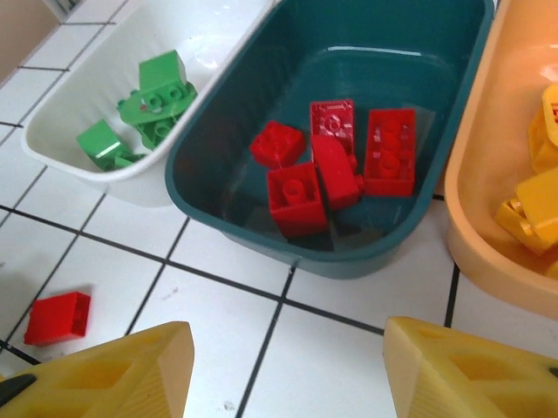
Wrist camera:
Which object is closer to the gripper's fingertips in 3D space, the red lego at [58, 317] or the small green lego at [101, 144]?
red lego
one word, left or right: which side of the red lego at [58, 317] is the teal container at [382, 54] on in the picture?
right
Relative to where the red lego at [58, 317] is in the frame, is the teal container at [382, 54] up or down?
up
